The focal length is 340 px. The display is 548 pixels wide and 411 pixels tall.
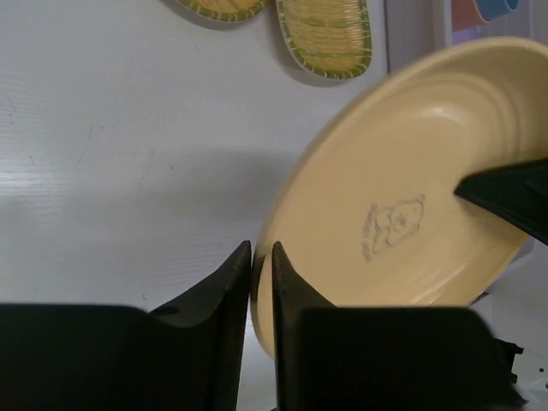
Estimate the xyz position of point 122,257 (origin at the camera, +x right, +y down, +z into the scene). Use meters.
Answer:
(-0.134, 0.043, 0.296)

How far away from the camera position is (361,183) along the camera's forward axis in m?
0.163

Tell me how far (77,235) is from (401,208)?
9.80 inches

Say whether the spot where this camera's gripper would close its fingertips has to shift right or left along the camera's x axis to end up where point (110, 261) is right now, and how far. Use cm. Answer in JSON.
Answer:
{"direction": "left", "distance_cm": 13.5}

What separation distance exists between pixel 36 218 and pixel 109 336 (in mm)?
279

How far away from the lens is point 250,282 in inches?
5.19

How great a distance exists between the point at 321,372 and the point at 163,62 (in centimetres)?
34.4

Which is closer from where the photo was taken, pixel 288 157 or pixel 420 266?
pixel 420 266

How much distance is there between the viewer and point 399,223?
19.3 centimetres

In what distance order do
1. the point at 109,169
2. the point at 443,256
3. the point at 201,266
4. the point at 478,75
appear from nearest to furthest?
the point at 478,75
the point at 443,256
the point at 109,169
the point at 201,266

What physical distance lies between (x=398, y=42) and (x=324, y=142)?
1.662 feet

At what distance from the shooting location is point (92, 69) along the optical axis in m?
0.279

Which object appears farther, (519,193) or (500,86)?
(519,193)

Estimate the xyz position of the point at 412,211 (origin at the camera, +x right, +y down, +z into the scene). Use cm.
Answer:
(8.0, 0.2, 19.4)

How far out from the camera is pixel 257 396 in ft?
1.272

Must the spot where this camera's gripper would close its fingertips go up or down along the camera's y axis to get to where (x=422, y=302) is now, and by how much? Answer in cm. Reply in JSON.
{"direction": "down", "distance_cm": 4.5}

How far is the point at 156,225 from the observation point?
1.031 feet

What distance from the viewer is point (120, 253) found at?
0.295m

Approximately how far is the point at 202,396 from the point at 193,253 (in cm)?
27.9

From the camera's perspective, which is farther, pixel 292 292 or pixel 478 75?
pixel 478 75

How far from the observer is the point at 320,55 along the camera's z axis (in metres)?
0.437

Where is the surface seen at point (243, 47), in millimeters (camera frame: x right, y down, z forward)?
(-34, -181, 375)

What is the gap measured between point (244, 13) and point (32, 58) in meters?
0.202

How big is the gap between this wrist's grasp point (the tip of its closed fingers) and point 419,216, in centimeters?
10.5

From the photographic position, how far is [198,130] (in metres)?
0.340

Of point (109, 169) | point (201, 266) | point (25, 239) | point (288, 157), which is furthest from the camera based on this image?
point (288, 157)

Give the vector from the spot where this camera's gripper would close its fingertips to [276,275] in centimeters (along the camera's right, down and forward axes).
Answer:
(0.7, 0.4, -4.7)
